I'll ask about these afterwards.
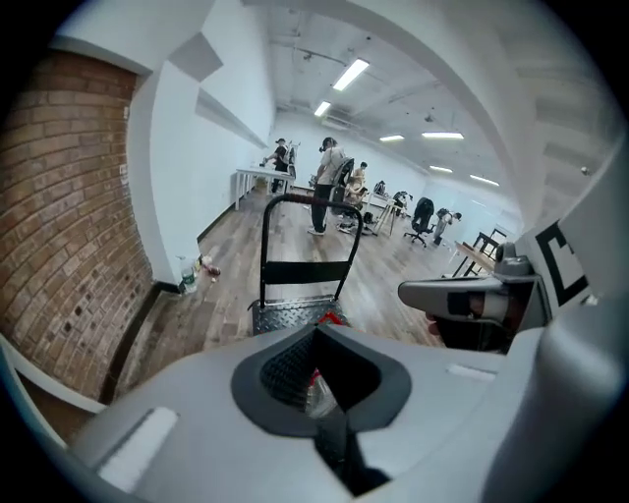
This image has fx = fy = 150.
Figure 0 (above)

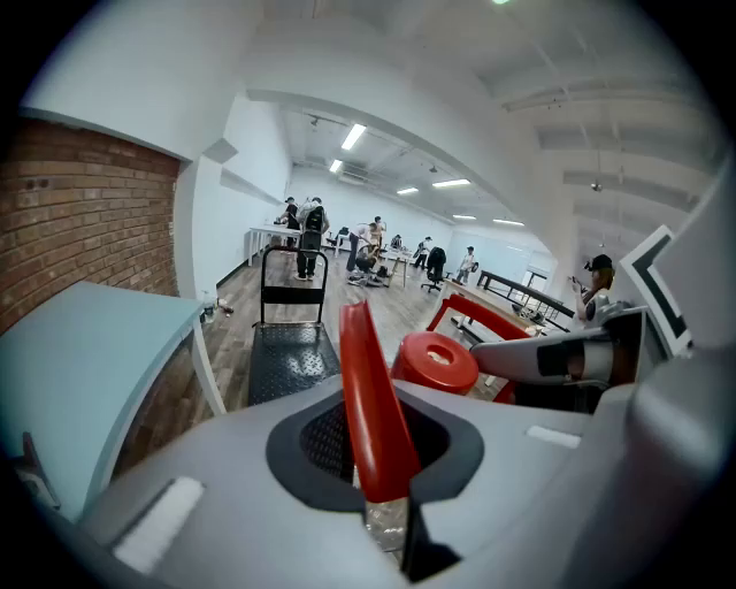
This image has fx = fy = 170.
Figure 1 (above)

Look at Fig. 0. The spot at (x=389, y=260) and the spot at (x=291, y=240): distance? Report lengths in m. 1.52 m.
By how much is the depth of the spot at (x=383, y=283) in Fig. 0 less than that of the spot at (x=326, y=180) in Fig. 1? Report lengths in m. 3.67 m.
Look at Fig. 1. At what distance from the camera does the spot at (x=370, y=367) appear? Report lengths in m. 0.08 m.
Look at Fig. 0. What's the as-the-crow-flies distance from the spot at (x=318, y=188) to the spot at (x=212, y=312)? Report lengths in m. 1.95 m.
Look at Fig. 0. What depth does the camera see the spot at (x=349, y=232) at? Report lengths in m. 2.72 m.
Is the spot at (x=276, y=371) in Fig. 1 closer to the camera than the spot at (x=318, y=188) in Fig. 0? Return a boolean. True
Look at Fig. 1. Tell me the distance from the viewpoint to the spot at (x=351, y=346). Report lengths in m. 0.09 m.
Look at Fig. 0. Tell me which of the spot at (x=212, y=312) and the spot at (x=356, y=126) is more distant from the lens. The spot at (x=356, y=126).
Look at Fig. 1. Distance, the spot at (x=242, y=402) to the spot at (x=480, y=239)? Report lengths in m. 6.92 m.
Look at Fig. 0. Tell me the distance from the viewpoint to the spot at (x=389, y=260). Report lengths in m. 2.14 m.
